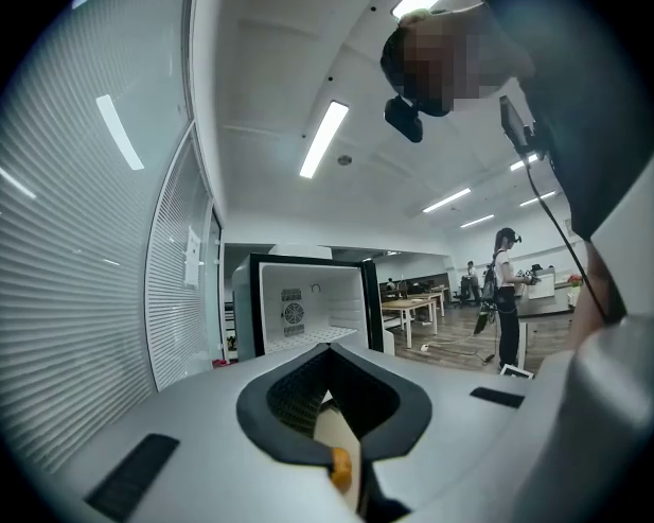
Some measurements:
What is the true 3D distance from point (372, 181) to point (199, 218)?
(A) 222 cm
(B) 148 cm
(C) 504 cm
(D) 335 cm
-> D
I'd like the distance from the camera to point (348, 186).
(A) 782 cm
(B) 521 cm
(C) 347 cm
-> C
Depth of point (278, 163) from the viewer?
(A) 468 cm
(B) 264 cm
-> B
What is the distance between the camera and point (372, 181)?
(A) 204 cm
(B) 336 cm
-> B
Point (214, 199) and point (199, 218): which of them is farther from the lens?
(A) point (199, 218)
(B) point (214, 199)
-> B
Say whether point (368, 282) sits closer to the lens than point (364, 174) does.
(A) Yes
(B) No
-> A
